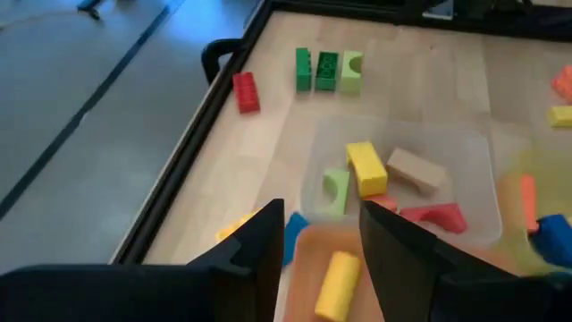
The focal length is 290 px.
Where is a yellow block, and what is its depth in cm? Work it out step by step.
Location: (342, 275)
Opposite edges: (323, 281), (353, 291)
Size in pixels = √((353 − 323)² + (291 − 281)²) = 32 px
Actual size ≈ 3.0 cm
Distance = focal length × actual size ÷ size in pixels = 290 × 3.0 ÷ 32 = 27.2 cm
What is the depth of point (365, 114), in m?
0.416
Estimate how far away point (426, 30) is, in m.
0.509
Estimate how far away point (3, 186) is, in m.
1.390
